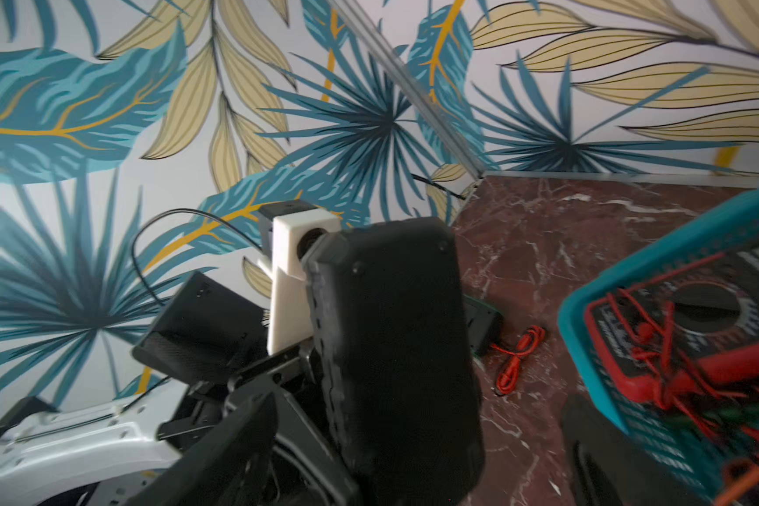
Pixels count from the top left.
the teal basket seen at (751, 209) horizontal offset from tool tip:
Right: 11.8 in.
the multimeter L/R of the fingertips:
Right.
